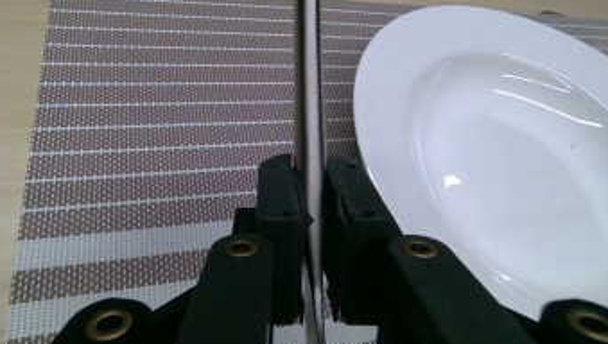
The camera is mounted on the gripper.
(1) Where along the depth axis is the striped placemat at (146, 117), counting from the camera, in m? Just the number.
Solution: 0.176
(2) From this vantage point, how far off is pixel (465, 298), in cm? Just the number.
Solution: 6.1
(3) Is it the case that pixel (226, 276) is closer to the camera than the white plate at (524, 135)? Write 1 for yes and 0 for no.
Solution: 1
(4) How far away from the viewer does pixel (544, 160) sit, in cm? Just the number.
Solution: 22.7
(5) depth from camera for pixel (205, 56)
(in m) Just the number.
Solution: 0.205
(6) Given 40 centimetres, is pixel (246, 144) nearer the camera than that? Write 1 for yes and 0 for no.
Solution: 1
